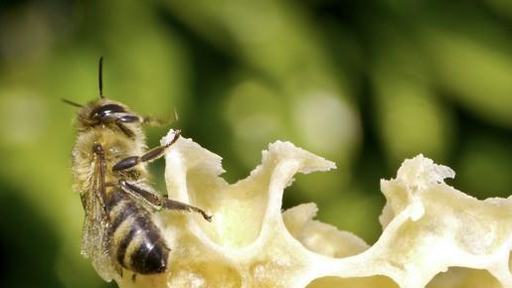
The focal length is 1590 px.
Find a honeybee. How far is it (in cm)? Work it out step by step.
Location: (118, 189)
Edges: (100, 58), (134, 272)
Size in the image = sqrt((134 - 100)^2 + (272 - 58)^2) = 217 px
Actual size: about 1.5 cm
Distance from the camera = focal length * actual size / size in the image = 1590 * 1.5 / 217 = 11.0 cm
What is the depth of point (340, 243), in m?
0.09
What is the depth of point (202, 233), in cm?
8.6
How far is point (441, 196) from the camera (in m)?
0.08
